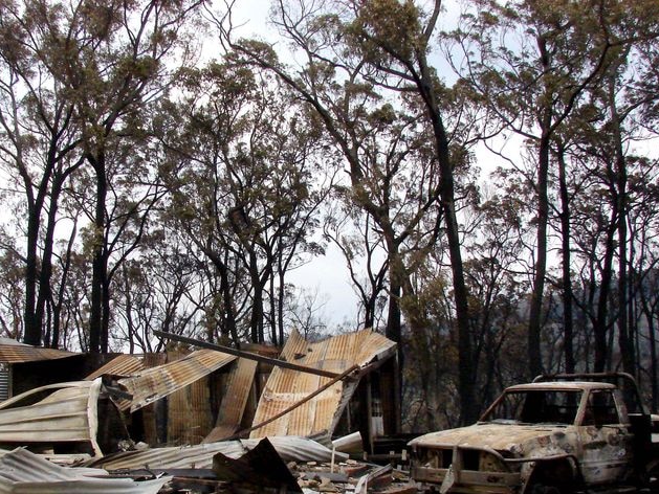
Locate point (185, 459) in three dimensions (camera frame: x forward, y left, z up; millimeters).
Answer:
(10563, 1916, -2847)

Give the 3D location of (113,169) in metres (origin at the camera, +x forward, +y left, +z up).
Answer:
(31.52, 8.63, 3.12)

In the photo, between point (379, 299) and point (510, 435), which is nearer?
point (510, 435)

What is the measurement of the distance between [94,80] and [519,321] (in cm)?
2525

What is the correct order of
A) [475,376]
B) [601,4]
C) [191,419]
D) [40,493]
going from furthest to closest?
[475,376]
[601,4]
[191,419]
[40,493]

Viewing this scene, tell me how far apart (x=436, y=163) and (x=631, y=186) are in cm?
842

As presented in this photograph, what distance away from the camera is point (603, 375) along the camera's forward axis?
38.8 feet

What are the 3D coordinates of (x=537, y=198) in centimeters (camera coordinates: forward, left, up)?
(2777, -714, 167)

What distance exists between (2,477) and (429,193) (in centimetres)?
2391

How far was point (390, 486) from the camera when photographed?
33.5ft

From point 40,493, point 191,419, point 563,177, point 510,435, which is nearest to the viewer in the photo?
point 40,493

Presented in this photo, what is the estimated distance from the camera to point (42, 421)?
1153cm

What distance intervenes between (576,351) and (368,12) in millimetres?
29492

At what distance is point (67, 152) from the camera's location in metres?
28.5

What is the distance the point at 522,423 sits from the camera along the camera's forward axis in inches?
443

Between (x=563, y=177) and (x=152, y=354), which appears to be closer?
(x=152, y=354)

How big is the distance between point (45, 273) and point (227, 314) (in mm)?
6775

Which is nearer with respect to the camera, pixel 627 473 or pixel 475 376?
pixel 627 473

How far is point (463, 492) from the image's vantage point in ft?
32.1

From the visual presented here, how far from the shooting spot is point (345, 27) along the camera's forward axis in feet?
74.3

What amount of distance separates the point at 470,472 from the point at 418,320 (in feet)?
45.1

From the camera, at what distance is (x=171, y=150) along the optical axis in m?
29.4

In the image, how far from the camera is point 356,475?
10.8 meters
